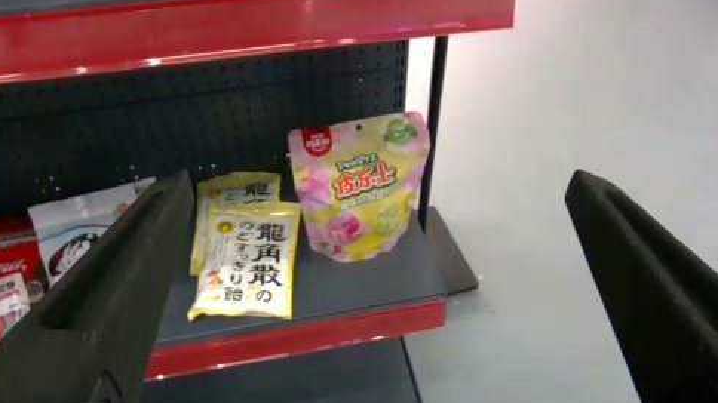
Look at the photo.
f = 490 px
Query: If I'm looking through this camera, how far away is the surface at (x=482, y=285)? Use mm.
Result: That's 1316 millimeters.
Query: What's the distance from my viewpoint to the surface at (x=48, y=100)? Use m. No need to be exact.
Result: Estimated at 0.66 meters.
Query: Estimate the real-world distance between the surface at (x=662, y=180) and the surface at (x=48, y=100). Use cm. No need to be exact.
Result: ~170 centimeters
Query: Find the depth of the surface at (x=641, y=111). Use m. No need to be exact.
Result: Around 1.83 meters.
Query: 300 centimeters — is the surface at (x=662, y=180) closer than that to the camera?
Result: yes
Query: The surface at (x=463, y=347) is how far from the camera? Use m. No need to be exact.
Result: About 1.20 meters.
